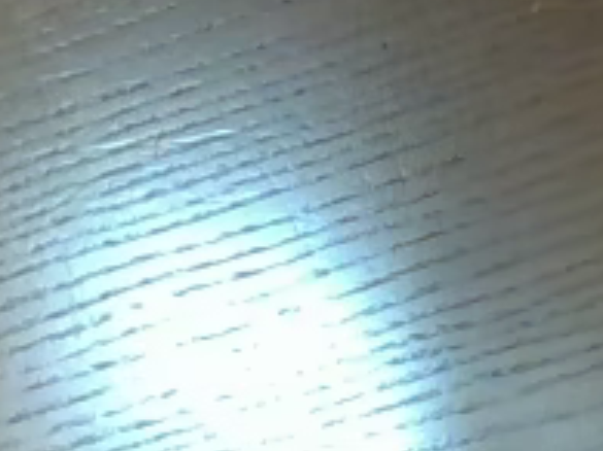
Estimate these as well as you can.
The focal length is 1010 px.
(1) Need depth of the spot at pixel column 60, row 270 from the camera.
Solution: approx. 21.8 centimeters
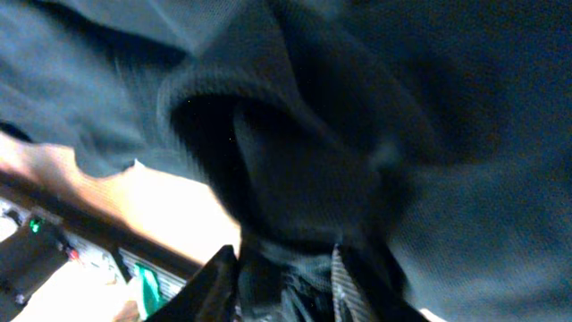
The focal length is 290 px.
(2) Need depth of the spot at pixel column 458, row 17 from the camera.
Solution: approx. 9.0 centimeters
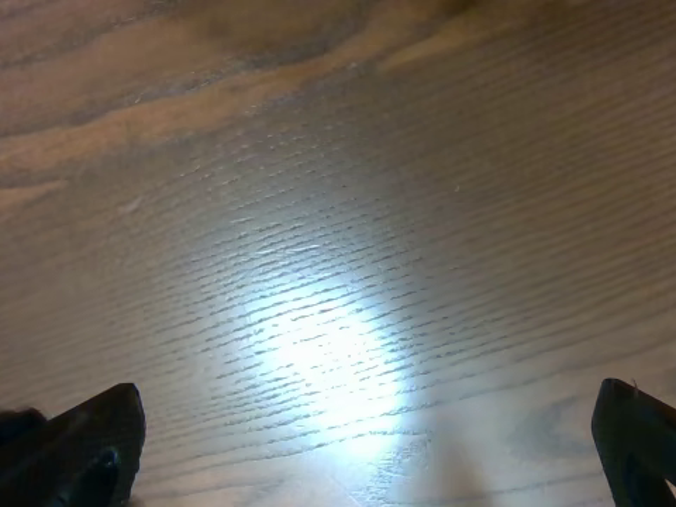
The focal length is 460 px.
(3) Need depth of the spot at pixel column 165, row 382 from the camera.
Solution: approx. 23.2 centimeters
